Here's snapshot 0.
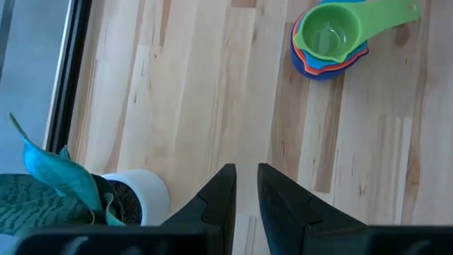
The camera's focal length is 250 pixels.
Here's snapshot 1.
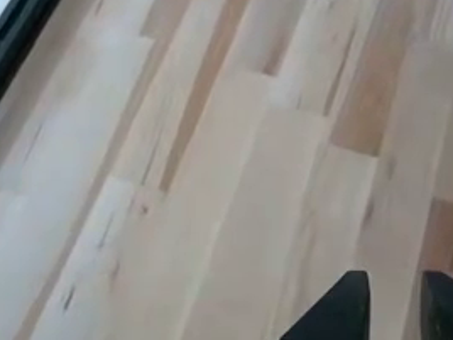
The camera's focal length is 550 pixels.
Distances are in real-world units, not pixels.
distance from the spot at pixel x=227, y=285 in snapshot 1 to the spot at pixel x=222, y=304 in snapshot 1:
1.4 cm.
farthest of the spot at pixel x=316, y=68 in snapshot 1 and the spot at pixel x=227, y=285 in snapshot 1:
The spot at pixel x=316, y=68 in snapshot 1.
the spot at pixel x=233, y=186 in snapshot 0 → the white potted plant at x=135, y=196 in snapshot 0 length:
26.0 cm.
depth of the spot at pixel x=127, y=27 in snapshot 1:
46.5 cm.
